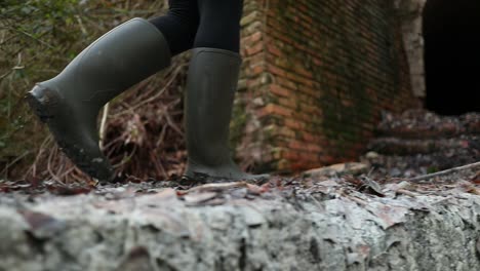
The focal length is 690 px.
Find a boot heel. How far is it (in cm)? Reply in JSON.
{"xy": [41, 102], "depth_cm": 171.2}
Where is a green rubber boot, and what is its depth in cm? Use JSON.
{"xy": [97, 88], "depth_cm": 180.9}
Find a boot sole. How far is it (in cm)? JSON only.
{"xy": [47, 117], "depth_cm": 173.5}
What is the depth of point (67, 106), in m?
1.753
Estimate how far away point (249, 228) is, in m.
1.086
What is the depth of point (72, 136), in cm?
176.1
